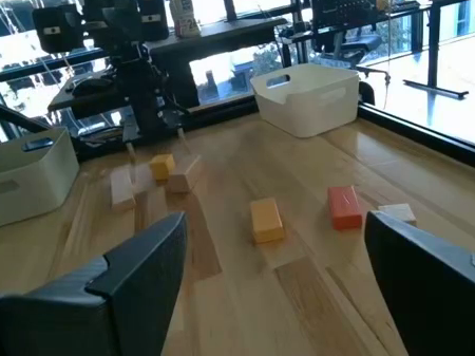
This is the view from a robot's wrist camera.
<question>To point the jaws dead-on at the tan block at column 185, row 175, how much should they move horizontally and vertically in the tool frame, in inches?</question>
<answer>3.9 in to the left, 5.0 in down</answer>
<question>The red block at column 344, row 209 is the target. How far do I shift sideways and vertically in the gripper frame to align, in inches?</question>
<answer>3.6 in to the right, 4.4 in down</answer>
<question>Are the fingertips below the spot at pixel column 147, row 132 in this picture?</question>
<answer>yes</answer>
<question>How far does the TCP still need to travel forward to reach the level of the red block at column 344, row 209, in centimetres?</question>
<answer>22.3 cm</answer>
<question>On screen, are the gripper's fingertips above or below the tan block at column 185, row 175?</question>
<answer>below</answer>
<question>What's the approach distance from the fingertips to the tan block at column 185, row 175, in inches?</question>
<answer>13.8 in</answer>
